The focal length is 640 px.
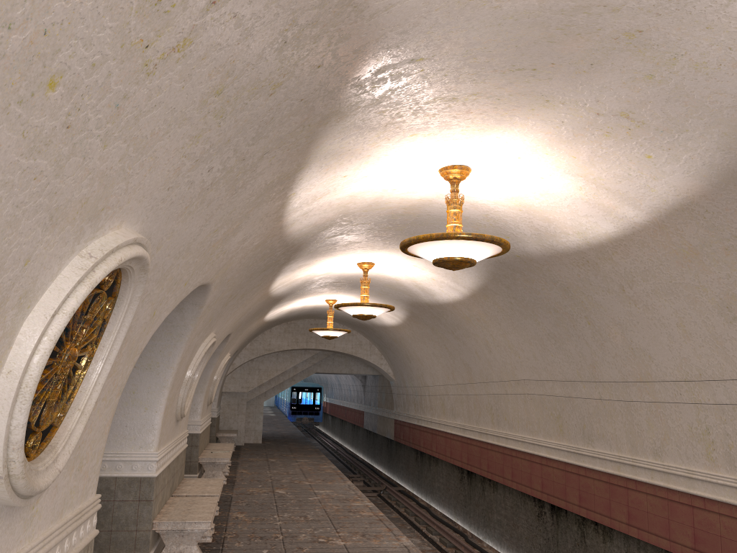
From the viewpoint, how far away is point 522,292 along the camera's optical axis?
890cm

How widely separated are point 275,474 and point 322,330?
3355mm

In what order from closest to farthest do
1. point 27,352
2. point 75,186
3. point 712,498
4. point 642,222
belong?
point 75,186 → point 27,352 → point 642,222 → point 712,498

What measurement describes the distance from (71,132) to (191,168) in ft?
3.94

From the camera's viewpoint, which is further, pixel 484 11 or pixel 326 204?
pixel 326 204

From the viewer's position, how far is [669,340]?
6684 mm

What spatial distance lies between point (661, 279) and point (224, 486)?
9.23m

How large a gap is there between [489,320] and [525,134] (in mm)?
5991

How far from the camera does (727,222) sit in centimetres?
506

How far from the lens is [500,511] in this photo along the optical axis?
11976 mm

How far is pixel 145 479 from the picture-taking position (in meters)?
6.77

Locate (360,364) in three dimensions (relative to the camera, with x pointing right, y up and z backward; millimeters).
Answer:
(-291, -3102, -22457)

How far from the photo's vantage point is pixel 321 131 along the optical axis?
4084mm

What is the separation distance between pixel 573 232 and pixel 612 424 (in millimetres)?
2953

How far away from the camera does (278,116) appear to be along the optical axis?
3.37 m

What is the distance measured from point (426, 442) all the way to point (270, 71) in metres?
15.2

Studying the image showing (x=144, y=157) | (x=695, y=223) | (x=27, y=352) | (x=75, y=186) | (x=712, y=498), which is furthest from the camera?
(x=712, y=498)

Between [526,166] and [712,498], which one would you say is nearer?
[526,166]

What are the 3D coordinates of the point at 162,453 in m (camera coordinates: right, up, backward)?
(-2.31, -1.98, -7.15)

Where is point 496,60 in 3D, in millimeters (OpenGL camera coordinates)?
(781, 1318, -3901)

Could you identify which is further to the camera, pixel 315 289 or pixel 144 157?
pixel 315 289

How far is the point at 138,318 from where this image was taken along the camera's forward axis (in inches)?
155

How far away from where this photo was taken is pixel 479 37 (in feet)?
11.7
